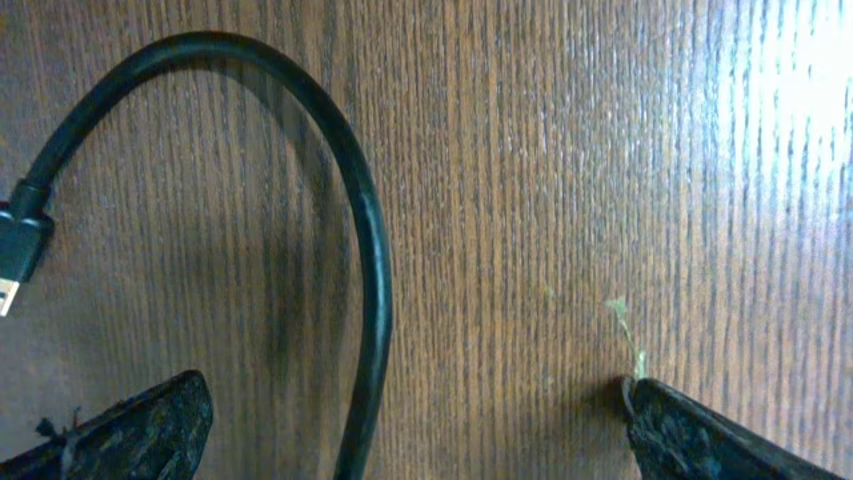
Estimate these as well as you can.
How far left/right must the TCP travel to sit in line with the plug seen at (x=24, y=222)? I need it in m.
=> Just about 0.117 meters left.
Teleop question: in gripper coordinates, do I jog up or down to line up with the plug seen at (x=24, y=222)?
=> The gripper should go up.
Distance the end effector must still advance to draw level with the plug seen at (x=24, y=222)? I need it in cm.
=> About 4.3 centimeters along the axis.
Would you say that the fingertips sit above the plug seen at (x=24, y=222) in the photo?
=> No.
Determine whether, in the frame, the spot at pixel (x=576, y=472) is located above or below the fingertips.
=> The spot at pixel (x=576, y=472) appears below the fingertips in the frame.
